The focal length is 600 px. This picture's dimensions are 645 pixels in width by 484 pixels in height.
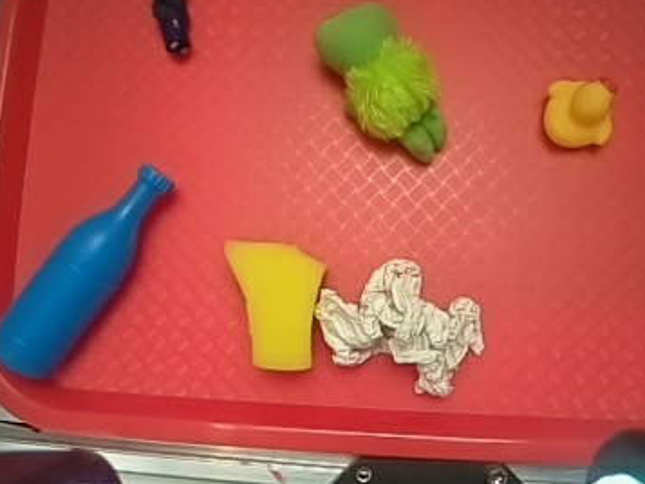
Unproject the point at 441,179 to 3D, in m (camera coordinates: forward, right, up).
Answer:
(0.290, 0.058, 0.030)

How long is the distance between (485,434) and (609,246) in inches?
4.27

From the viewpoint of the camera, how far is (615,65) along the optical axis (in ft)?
0.963

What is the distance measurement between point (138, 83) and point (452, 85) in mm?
159

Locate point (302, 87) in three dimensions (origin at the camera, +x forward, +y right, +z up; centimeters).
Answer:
(30.2, -1.0, 7.7)

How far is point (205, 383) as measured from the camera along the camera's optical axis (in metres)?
0.284

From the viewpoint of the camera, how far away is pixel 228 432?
0.266m

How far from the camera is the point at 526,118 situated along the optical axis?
29.2 cm

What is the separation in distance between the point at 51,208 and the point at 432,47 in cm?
20.8

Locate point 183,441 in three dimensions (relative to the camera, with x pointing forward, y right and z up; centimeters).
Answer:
(26.8, -6.4, -9.1)

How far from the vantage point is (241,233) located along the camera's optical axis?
29.2cm

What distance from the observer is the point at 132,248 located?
10.94 inches

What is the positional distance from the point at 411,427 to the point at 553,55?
196 millimetres

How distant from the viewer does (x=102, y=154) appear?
0.304m

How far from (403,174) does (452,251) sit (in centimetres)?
4.5

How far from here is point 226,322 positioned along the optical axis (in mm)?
287

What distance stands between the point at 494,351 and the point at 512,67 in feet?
0.462

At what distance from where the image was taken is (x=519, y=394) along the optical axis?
27.4 cm
